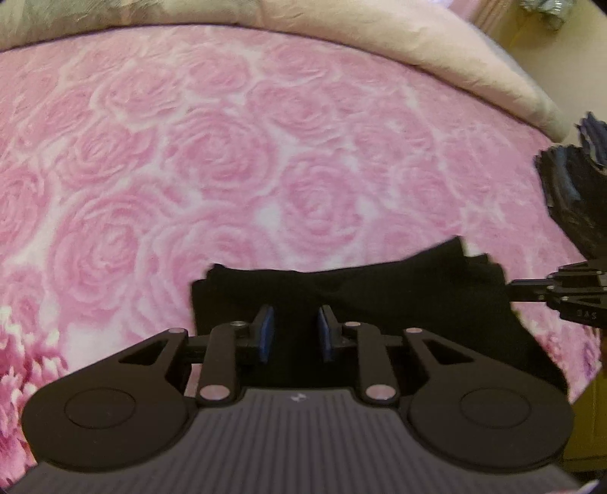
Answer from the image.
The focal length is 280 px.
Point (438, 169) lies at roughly 37.1 cm from the camera.
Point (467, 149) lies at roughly 43.0 cm from the camera.
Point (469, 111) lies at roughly 52.4 cm from the camera.
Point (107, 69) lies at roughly 28.2 cm from the camera.
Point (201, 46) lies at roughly 35.2 cm from the camera.
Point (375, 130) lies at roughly 36.7 cm from the camera.
